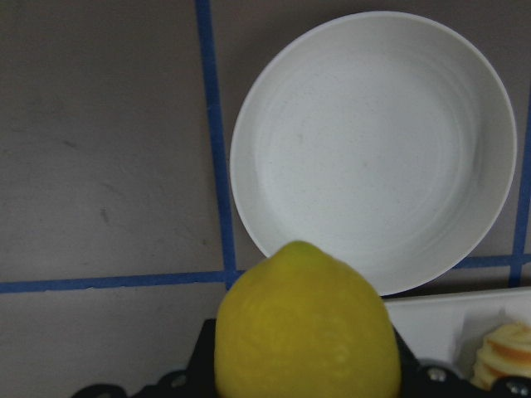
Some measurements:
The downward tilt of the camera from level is 73 degrees.
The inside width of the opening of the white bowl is 0.19 metres.
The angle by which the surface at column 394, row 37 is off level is 46 degrees.
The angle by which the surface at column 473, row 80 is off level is 40 degrees.
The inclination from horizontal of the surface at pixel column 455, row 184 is 12 degrees.
